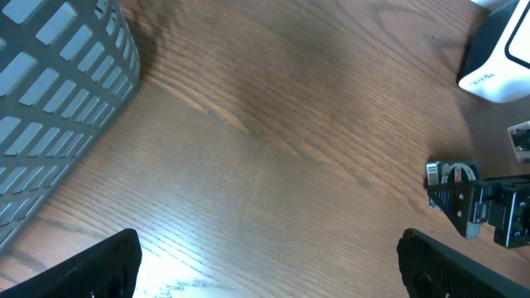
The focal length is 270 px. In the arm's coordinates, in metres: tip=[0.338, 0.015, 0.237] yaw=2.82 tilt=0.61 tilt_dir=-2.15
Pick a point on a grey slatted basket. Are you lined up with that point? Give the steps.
Grey slatted basket: at (70, 56)
Where the gripper would land if lowered straight down: (231, 202)
Error right in the image ≈ -0.114 m
Error up in the image ≈ 0.103 m
Image right, in the arm's axes = (cos(yaw), sin(yaw)) = (cos(2.82), sin(2.82)) = (-0.949, 0.316)
Image up, in the arm's axes = (-sin(yaw), cos(yaw)) = (-0.316, -0.949)
Move = error right × image right + error up × image up = -0.114 × (-0.949, 0.316) + 0.103 × (-0.316, -0.949) = (0.076, -0.134) m
Target = tip + move = (0.338, 0.015) + (0.076, -0.134) = (0.414, -0.119) m
Length of the move = √(0.076² + (-0.134)²) = 0.154 m
Lined up (within 0.02 m)? 0.154 ≥ 0.02, so no
